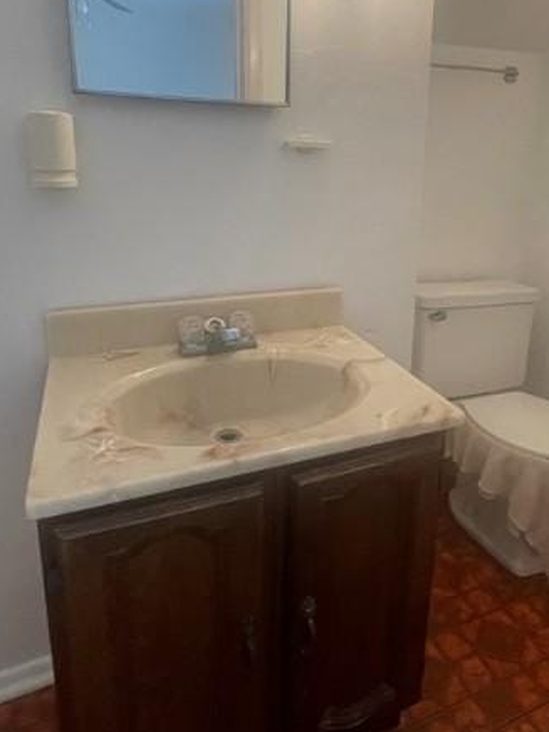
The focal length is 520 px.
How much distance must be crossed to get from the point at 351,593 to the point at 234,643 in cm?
21

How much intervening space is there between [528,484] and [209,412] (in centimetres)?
95

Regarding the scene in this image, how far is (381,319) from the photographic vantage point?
142 centimetres

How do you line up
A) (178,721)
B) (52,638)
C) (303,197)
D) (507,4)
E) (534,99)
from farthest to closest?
(534,99)
(507,4)
(303,197)
(178,721)
(52,638)

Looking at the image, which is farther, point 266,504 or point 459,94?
point 459,94

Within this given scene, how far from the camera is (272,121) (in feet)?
3.65

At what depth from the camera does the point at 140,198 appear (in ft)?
3.61

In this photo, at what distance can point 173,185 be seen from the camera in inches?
43.7

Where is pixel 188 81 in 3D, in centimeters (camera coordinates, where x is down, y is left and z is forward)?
(-61, 18, 102)

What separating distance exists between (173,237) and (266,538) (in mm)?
658

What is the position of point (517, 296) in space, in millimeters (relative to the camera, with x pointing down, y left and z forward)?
(-261, -878, 1771)

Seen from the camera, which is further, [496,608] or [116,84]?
[496,608]

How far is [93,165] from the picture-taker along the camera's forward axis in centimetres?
105

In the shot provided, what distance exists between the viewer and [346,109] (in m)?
1.15

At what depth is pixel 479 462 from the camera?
1625mm

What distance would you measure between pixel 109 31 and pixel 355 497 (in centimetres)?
99

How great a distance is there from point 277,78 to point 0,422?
96cm

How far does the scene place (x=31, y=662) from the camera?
1433mm

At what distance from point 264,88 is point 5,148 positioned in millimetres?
536

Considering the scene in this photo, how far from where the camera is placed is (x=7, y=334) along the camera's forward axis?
1.12 metres

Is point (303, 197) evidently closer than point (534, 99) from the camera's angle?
Yes

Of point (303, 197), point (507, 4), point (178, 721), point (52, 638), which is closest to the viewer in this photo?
point (52, 638)

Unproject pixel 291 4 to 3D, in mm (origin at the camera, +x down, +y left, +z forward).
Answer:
(-805, -37, 1021)
